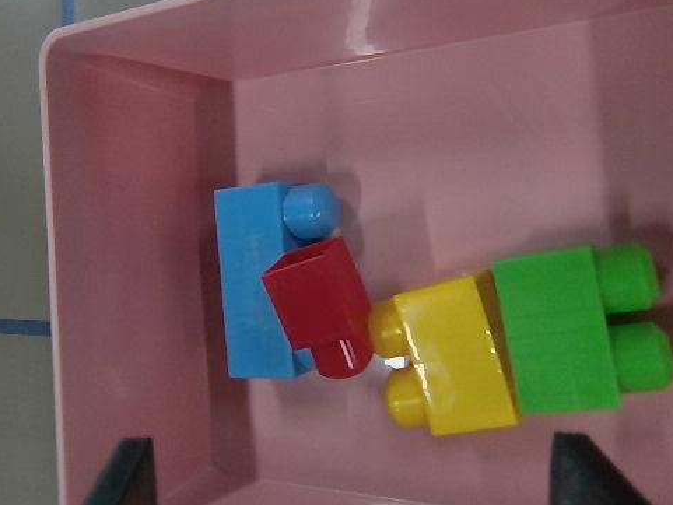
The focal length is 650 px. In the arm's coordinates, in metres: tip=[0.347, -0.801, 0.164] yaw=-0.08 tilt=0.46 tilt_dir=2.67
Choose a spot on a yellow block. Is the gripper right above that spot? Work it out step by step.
Yellow block: at (455, 389)
Where the gripper would land: (454, 366)
Gap right in the image ≈ 0.000 m
Gap up in the image ≈ -0.010 m
Image right, in the arm's axes = (cos(yaw), sin(yaw)) = (cos(-0.08), sin(-0.08)) = (0.997, -0.080)
Image up, in the arm's axes = (-sin(yaw), cos(yaw)) = (0.080, 0.997)
Move = gap right × image right + gap up × image up = 0.000 × (0.997, -0.080) + (-0.010) × (0.080, 0.997) = (-0.001, -0.010) m
New position = tip + move = (0.347, -0.801) + (-0.001, -0.010) = (0.346, -0.811) m
Distance to move = √((-0.001)² + (-0.010)²) = 0.010 m
Lined up (within 0.02 m)? 0.010 < 0.02, so yes
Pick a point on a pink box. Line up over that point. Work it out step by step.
Pink box: at (511, 83)
Where the gripper would land: (454, 366)
Gap right in the image ≈ 0.025 m
Gap up in the image ≈ 0.123 m
Image right, in the arm's axes = (cos(yaw), sin(yaw)) = (cos(-0.08), sin(-0.08)) = (0.997, -0.080)
Image up, in the arm's axes = (-sin(yaw), cos(yaw)) = (0.080, 0.997)
Move = gap right × image right + gap up × image up = 0.025 × (0.997, -0.080) + 0.123 × (0.080, 0.997) = (0.035, 0.121) m
New position = tip + move = (0.347, -0.801) + (0.035, 0.121) = (0.382, -0.680) m
Distance to move = √(0.035² + 0.121²) = 0.126 m
Lined up before moving (within 0.02 m)? 0.126 ≥ 0.02, so no
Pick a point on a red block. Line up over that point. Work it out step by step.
Red block: at (315, 286)
Where the gripper would land: (454, 366)
Gap right in the image ≈ -0.055 m
Gap up in the image ≈ 0.034 m
Image right, in the arm's axes = (cos(yaw), sin(yaw)) = (cos(-0.08), sin(-0.08)) = (0.997, -0.080)
Image up, in the arm's axes = (-sin(yaw), cos(yaw)) = (0.080, 0.997)
Move = gap right × image right + gap up × image up = -0.055 × (0.997, -0.080) + 0.034 × (0.080, 0.997) = (-0.052, 0.038) m
New position = tip + move = (0.347, -0.801) + (-0.052, 0.038) = (0.295, -0.763) m
Distance to move = √((-0.052)² + 0.038²) = 0.064 m
Lined up before moving (within 0.02 m)? 0.064 ≥ 0.02, so no
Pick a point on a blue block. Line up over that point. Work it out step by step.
Blue block: at (262, 218)
Where the gripper would land: (454, 366)
Gap right in the image ≈ -0.090 m
Gap up in the image ≈ 0.066 m
Image right, in the arm's axes = (cos(yaw), sin(yaw)) = (cos(-0.08), sin(-0.08)) = (0.997, -0.080)
Image up, in the arm's axes = (-sin(yaw), cos(yaw)) = (0.080, 0.997)
Move = gap right × image right + gap up × image up = -0.090 × (0.997, -0.080) + 0.066 × (0.080, 0.997) = (-0.084, 0.073) m
New position = tip + move = (0.347, -0.801) + (-0.084, 0.073) = (0.263, -0.728) m
Distance to move = √((-0.084)² + 0.073²) = 0.111 m
Lined up before moving (within 0.02 m)? 0.111 ≥ 0.02, so no
